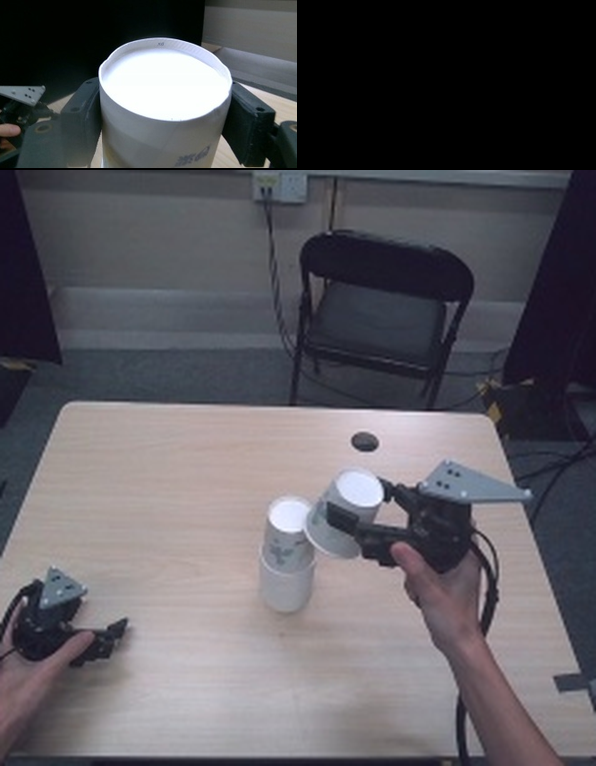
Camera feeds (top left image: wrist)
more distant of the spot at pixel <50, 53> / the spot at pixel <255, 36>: The spot at pixel <255, 36>.
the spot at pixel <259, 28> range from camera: 1.46 m.
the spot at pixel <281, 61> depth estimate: 1.71 m.
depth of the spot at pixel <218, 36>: 1.76 m.
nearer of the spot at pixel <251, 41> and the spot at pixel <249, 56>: The spot at pixel <251, 41>.
